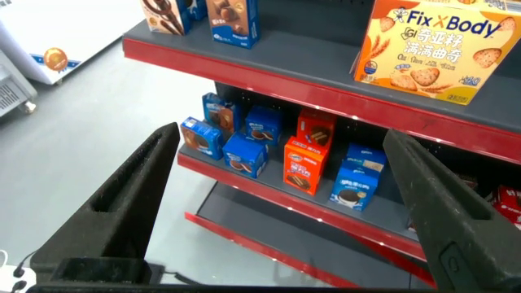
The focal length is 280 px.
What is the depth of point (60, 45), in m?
2.002
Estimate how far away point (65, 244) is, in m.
0.073
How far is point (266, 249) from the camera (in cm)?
113.2
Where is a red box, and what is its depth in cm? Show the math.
Pixel: (315, 126)
Opposite edges: (298, 123), (333, 132)
Apparent span = √((333 - 298)² + (132 - 123)²) = 36 px
Real span ≈ 10.2 cm
Depth = focal length · real span / apparent span = 280 · 10.2 / 36 = 79.3 cm
